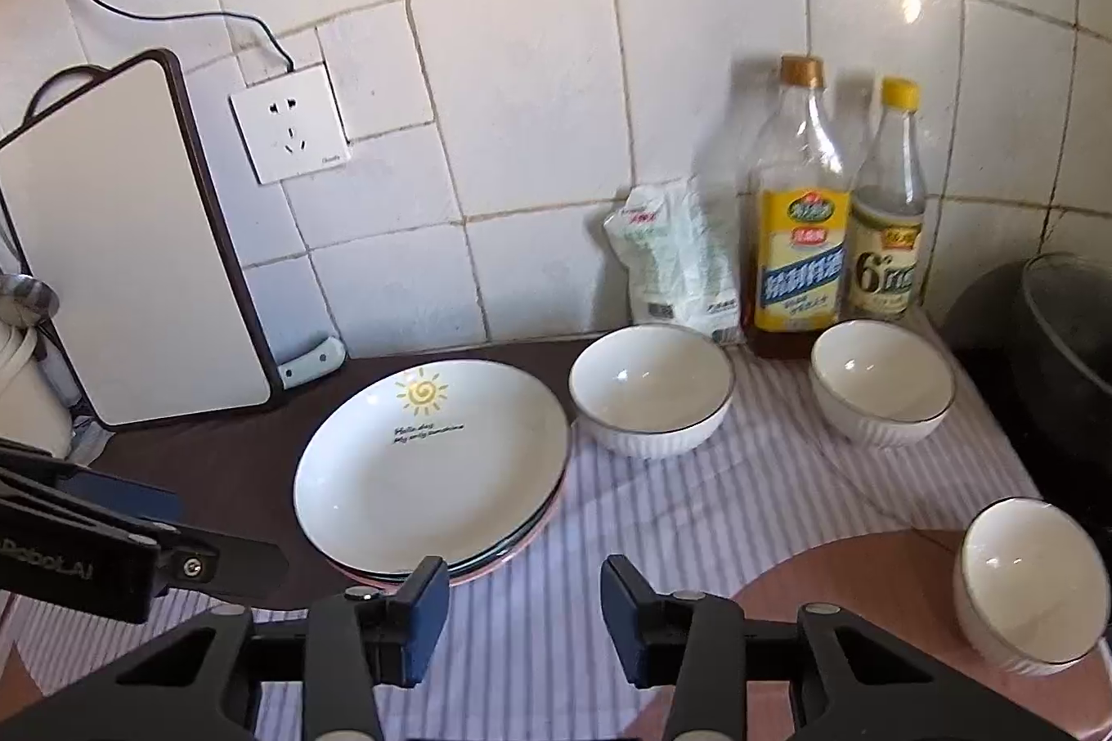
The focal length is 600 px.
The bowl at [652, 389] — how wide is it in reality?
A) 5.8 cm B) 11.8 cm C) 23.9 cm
B
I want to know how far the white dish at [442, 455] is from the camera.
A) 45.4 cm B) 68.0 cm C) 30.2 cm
A
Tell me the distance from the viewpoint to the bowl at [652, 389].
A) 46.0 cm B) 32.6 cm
A
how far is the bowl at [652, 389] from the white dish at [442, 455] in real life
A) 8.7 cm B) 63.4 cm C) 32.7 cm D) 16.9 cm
D
